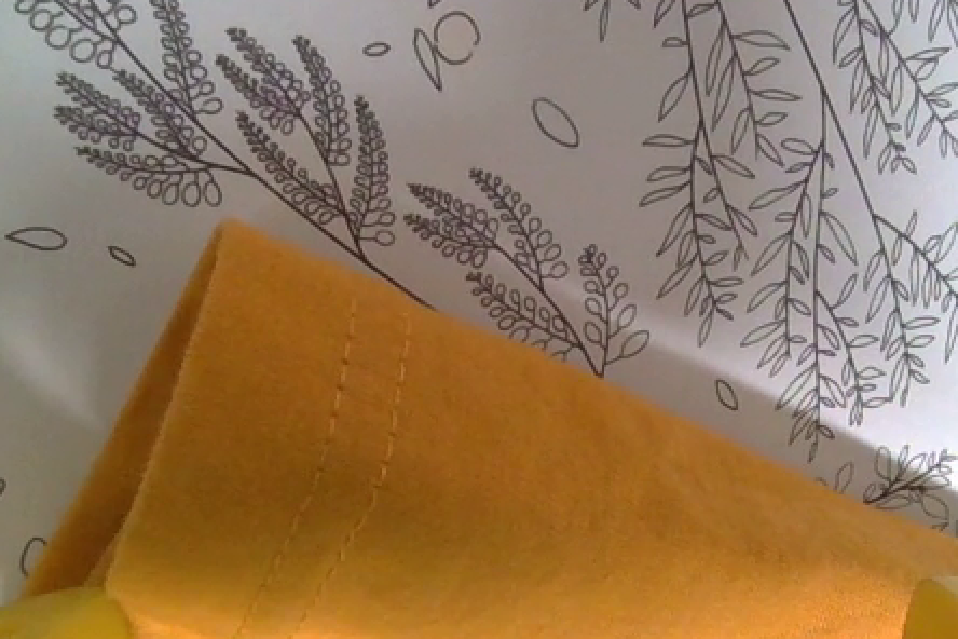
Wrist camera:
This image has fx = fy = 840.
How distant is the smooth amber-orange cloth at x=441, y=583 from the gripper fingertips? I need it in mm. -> 10
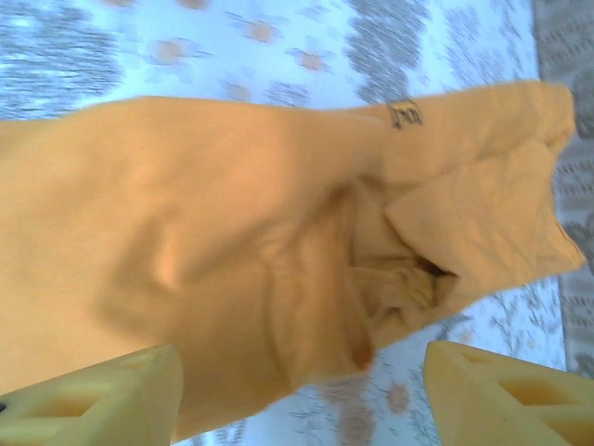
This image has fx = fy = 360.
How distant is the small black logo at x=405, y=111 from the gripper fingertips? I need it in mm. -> 195
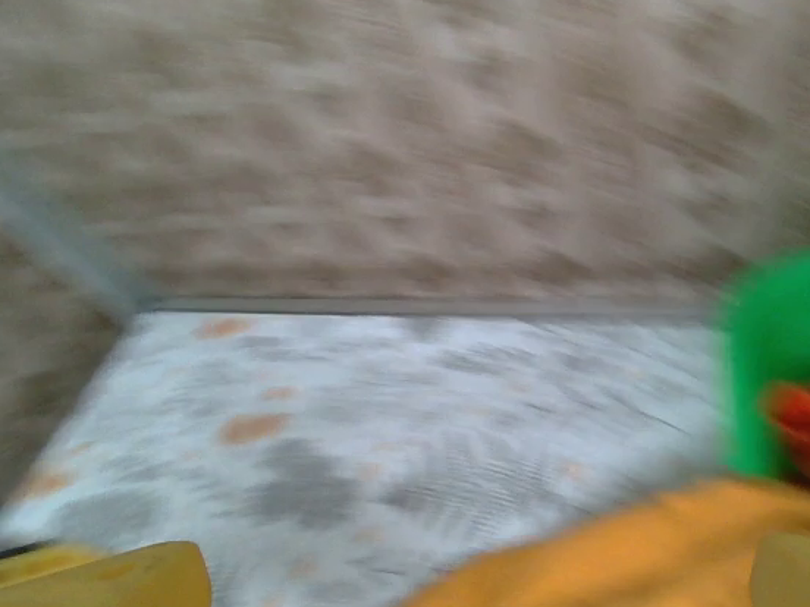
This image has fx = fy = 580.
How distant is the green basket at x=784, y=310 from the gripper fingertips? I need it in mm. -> 359
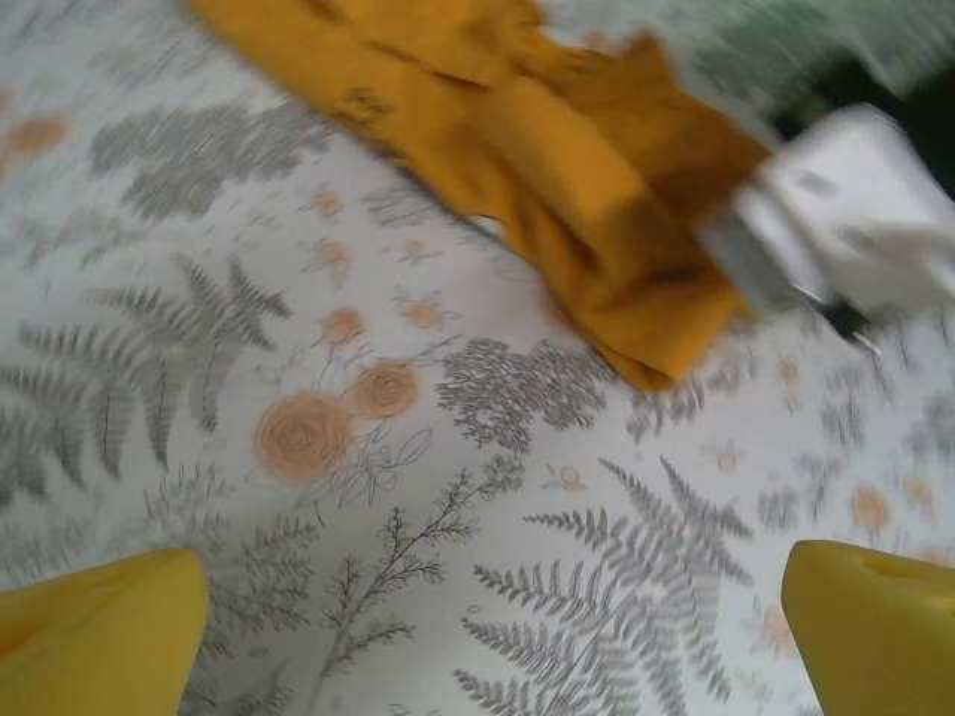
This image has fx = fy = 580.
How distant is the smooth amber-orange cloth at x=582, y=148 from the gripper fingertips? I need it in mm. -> 226
